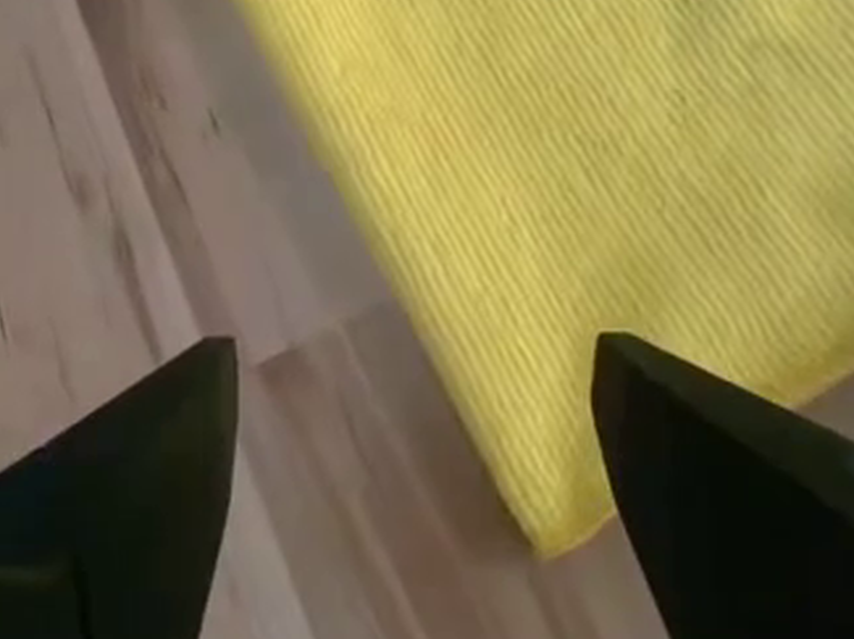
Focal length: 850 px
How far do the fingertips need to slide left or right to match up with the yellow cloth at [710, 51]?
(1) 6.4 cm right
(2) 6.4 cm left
(1)
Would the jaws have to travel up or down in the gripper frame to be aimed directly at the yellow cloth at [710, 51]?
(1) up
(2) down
(1)
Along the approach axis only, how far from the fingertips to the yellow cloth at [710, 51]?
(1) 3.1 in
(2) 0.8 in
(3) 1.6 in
(1)
